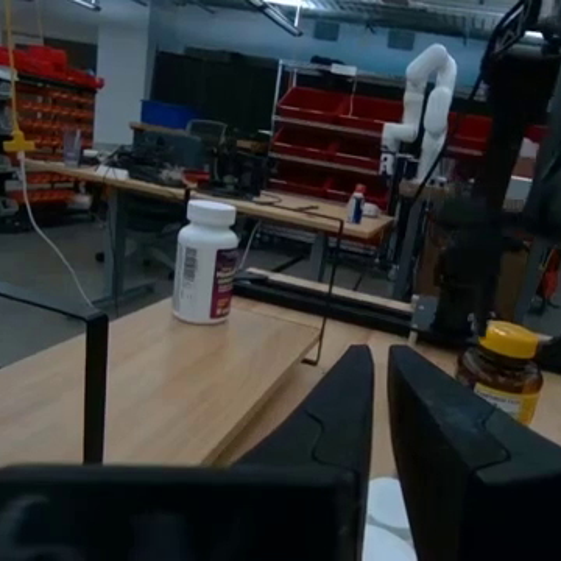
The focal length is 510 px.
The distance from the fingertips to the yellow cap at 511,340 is 32.3cm.
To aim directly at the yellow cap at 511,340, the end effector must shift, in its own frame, down.
